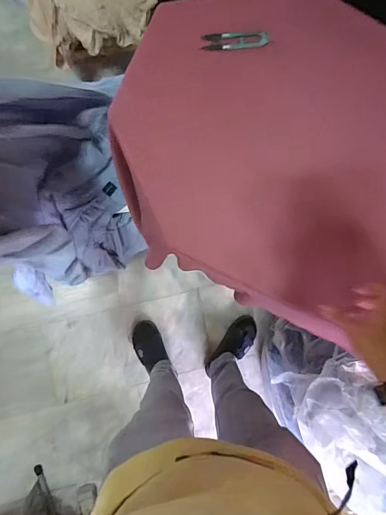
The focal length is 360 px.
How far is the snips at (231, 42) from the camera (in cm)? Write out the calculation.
Edge pixels: (203, 42), (270, 39)
Physical size: about 10.2 cm
Apparent size = sqrt((270 - 203)^2 + (42 - 39)^2) = 67 px
Distance from the camera = focal length * physical size / apparent size = 360 * 10.2 / 67 = 54.8 cm
